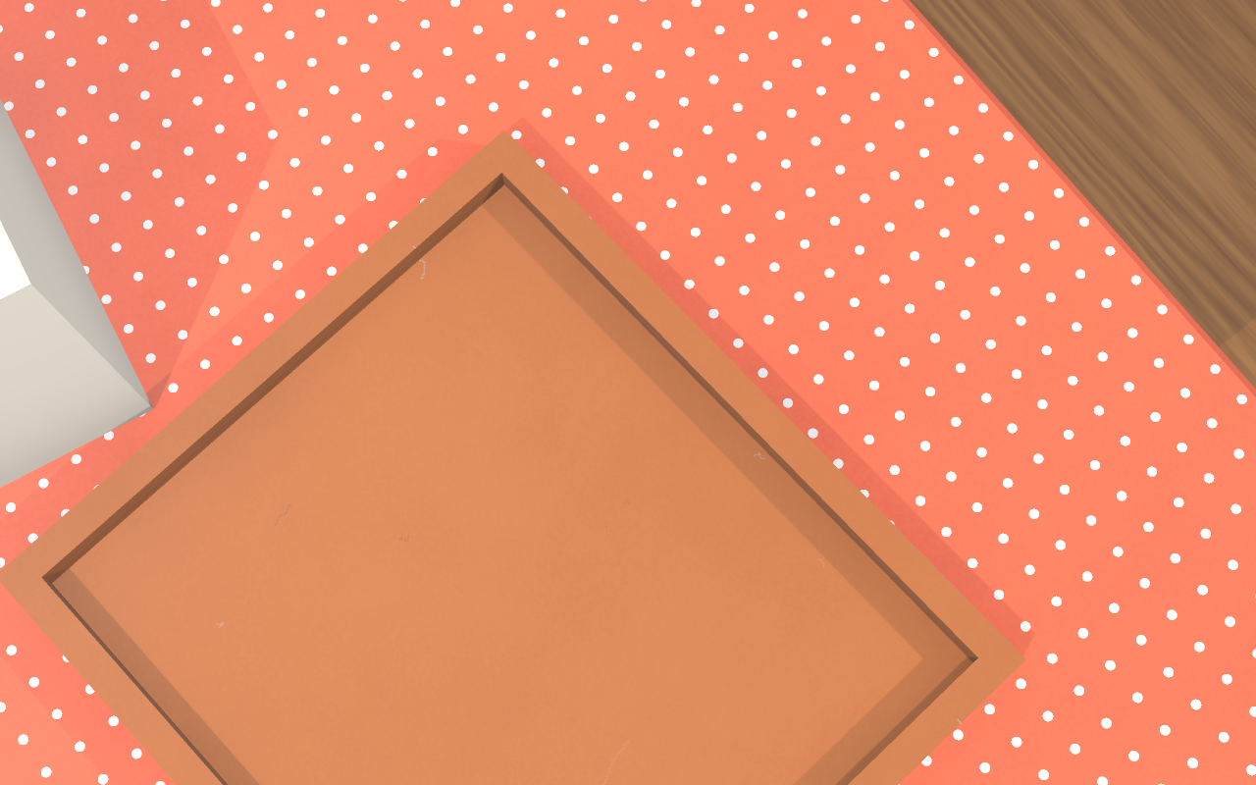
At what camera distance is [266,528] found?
0.430 meters

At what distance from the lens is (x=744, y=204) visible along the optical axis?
44.8 centimetres

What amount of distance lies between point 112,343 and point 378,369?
5.3cm

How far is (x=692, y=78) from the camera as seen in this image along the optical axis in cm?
45.6

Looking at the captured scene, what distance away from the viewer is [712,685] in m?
0.421

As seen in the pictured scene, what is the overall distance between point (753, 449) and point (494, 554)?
0.183ft

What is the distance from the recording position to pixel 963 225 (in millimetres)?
446

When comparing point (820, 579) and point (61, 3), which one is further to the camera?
point (61, 3)

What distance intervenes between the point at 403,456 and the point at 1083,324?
0.463 ft

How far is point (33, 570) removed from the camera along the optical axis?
0.422 m

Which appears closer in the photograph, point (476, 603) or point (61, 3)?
point (476, 603)

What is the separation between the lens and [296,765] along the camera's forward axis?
41.9 centimetres

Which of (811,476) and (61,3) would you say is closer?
(811,476)

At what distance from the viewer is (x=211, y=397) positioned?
1.410 ft

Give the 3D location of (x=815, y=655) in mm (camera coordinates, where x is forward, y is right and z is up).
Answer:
(422, 37, -52)

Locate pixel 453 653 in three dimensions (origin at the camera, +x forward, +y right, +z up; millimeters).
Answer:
(424, -34, -51)

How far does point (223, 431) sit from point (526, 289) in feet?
0.222

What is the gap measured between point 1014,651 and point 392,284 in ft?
0.476

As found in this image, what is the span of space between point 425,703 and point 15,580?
0.275ft

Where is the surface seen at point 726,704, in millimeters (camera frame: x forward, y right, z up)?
(420, 19, -61)

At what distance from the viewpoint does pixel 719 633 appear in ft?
1.389
